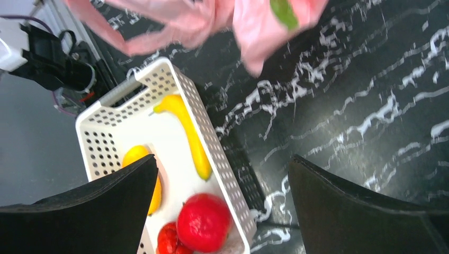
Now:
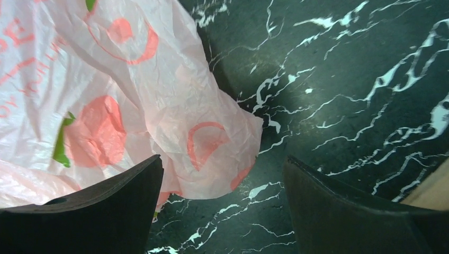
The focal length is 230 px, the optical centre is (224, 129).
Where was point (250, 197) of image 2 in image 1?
[432, 135]
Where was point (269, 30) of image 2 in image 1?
out of view
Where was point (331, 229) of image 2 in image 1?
on the gripper
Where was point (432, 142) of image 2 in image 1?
out of view
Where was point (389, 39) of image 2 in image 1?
out of view
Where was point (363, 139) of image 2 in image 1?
out of view
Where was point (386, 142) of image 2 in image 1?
out of view
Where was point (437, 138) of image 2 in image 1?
out of view
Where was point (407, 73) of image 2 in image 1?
out of view
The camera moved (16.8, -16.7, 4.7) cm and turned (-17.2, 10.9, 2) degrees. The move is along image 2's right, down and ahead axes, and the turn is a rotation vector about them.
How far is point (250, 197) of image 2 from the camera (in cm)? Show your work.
Same point in image 1: (432, 135)
Lens distortion: small
With the camera's turn undone = (432, 135) rotated by (17.2, -10.9, -2) degrees = (368, 62)
Shift in y = 62 - 197 = -135 px
Pixels from centre = 62 - 129 = -67 px
Depth = (focal length * move down - pixels from centre * move ahead) / shift = (230 * (-16.7) - (-67) * 4.7) / (-135) = (-3841 - (-314.9)) / (-135) = -3526.1 / (-135) = 26.1 cm
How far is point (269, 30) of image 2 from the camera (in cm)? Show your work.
Same point in image 1: out of view, so can't triangulate
Estimated depth ≈ 22.4 cm
